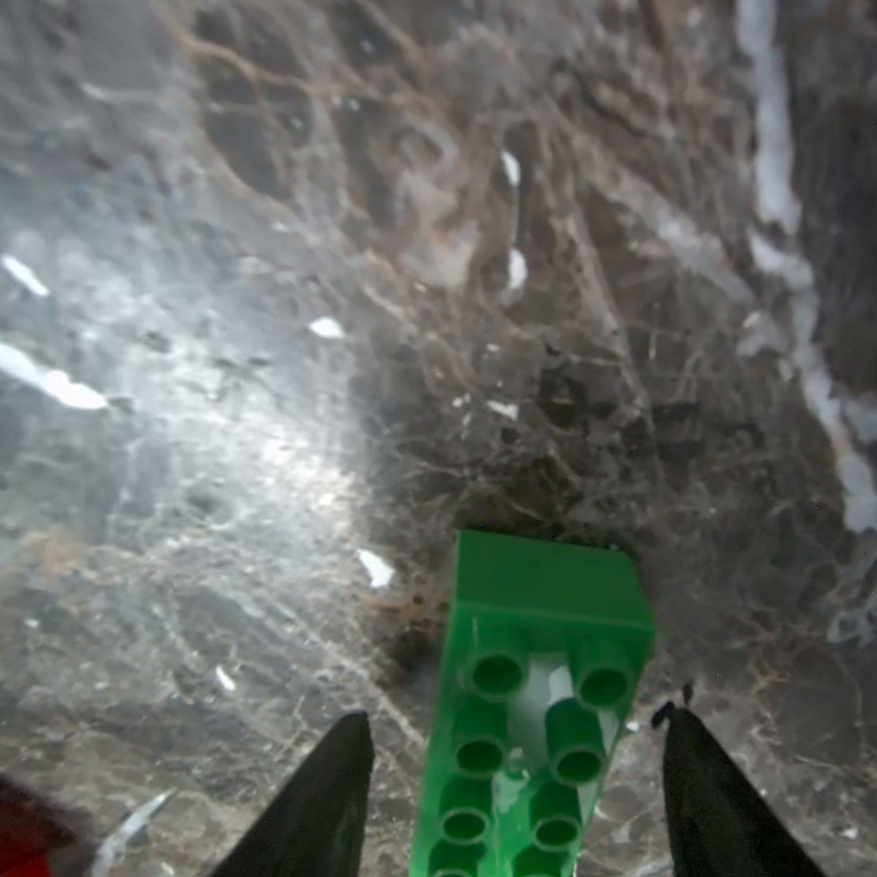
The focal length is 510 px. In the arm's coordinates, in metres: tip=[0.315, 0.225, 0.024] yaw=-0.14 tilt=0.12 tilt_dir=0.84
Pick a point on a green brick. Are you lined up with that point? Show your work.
Green brick: at (552, 627)
Spot straight below the gripper: (511, 739)
Offset right in the image ~ 0.005 m
Offset up in the image ~ 0.031 m
Image right, in the arm's axes = (cos(yaw), sin(yaw)) = (cos(-0.14), sin(-0.14)) = (0.990, -0.140)
Image up, in the arm's axes = (-sin(yaw), cos(yaw)) = (0.140, 0.990)
Move = offset right * image right + offset up * image up = 0.005 * (0.990, -0.140) + 0.031 * (0.140, 0.990) = (0.009, 0.030) m
New position = tip + move = (0.315, 0.225) + (0.009, 0.030) = (0.324, 0.255) m
Distance to move = sqrt(0.009**2 + 0.030**2) = 0.031 m
Lined up (within 0.02 m)? 0.031 >= 0.02, so no
